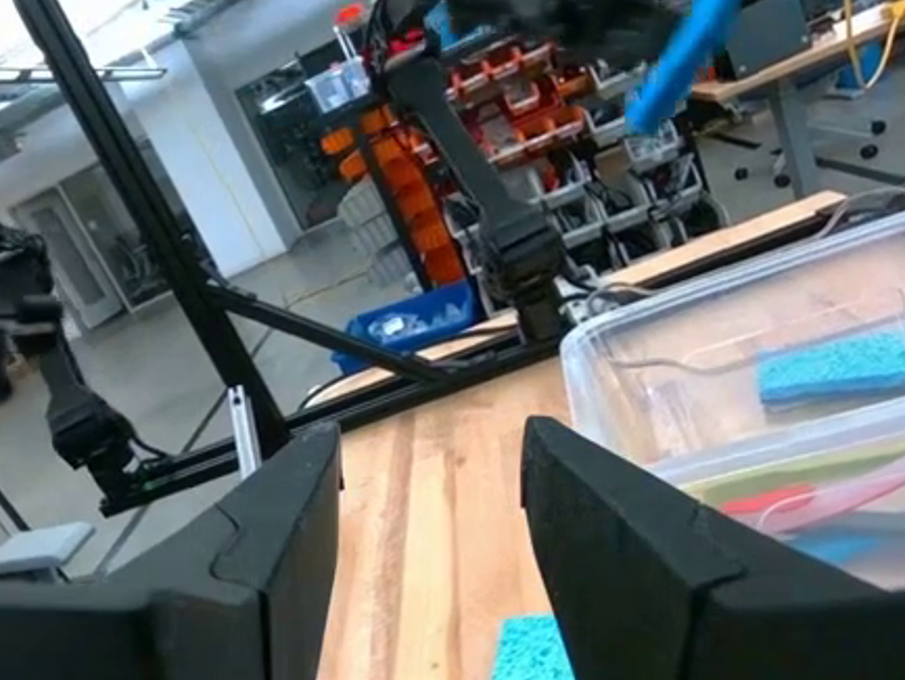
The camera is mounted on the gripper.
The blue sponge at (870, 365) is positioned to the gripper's right.
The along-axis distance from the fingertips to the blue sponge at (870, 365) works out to 0.29 m.
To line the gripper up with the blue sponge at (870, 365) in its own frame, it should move 0.31 m right and 0.11 m down.
